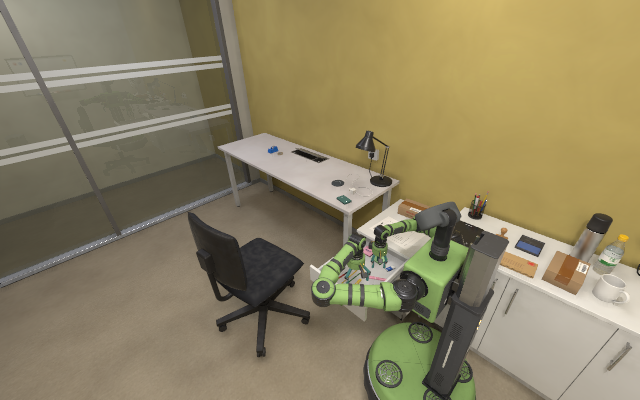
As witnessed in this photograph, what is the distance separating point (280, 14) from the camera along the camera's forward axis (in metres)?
2.42

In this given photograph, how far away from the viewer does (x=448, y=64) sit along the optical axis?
1623mm

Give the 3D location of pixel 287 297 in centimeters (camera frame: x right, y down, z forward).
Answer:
(-25.3, 75.9, 218.0)

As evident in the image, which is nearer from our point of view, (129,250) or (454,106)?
(454,106)

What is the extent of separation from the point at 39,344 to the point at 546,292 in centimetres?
306.3

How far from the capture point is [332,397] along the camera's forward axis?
62.18 inches

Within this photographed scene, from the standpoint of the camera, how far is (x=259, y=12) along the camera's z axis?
8.512 ft

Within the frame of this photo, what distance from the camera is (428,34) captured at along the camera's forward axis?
163.8 cm

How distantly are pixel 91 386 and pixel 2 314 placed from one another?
117.2 centimetres

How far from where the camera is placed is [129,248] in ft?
9.00

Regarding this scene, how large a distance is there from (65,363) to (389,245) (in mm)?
2201

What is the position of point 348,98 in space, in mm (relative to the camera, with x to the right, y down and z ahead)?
(228, -811, 2238)

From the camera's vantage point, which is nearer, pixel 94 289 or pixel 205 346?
pixel 205 346

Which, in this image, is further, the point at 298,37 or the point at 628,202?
the point at 298,37

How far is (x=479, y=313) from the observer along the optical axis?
1.01 metres

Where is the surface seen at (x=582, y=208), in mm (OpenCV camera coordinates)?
(1344, 44, 1434)

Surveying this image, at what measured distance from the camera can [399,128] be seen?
201.3cm

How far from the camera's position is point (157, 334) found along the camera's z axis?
1946mm

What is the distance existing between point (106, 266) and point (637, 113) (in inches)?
144.51

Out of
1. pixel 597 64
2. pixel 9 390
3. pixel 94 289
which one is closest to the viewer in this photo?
pixel 597 64

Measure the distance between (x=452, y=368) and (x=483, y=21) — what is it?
1.68 metres

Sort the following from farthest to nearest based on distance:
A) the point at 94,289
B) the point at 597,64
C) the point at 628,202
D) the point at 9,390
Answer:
the point at 94,289, the point at 9,390, the point at 628,202, the point at 597,64

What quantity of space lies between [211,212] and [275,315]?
5.488ft
